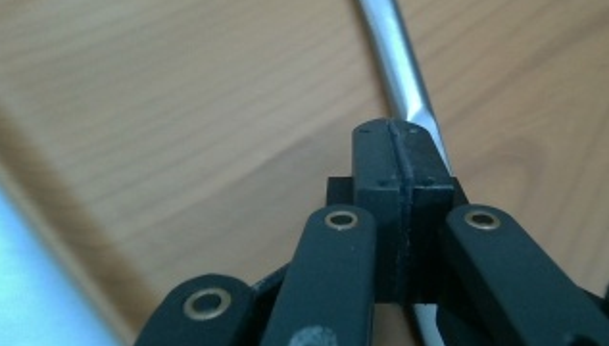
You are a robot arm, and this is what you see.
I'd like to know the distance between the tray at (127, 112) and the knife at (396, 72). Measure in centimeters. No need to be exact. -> 8
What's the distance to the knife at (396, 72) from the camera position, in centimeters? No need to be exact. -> 12
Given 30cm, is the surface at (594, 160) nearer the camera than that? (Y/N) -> Y
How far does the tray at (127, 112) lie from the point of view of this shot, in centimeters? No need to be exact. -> 11
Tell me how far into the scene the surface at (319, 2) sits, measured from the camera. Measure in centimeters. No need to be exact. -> 13
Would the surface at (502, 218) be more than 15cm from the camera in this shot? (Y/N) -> N
